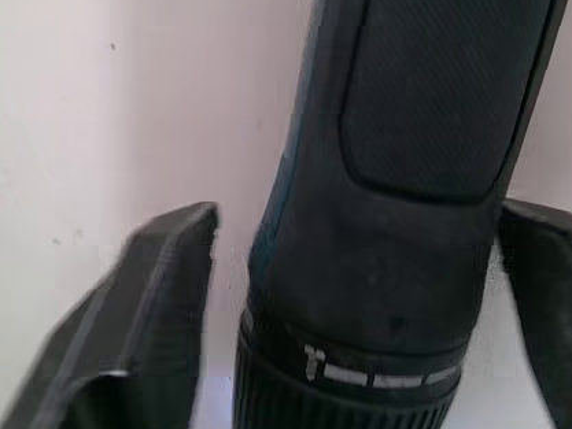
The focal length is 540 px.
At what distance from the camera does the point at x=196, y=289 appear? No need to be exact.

About 92 mm from the camera.

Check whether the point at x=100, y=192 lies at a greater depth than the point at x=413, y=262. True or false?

True.

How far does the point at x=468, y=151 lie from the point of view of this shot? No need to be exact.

The depth is 77 mm.

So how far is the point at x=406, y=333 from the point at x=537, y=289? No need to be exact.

It comes to 22 mm.

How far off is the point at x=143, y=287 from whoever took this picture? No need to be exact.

Around 74 mm.

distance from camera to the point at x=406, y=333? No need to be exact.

84 mm, roughly.

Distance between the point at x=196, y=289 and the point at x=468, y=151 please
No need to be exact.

I get 49 mm.

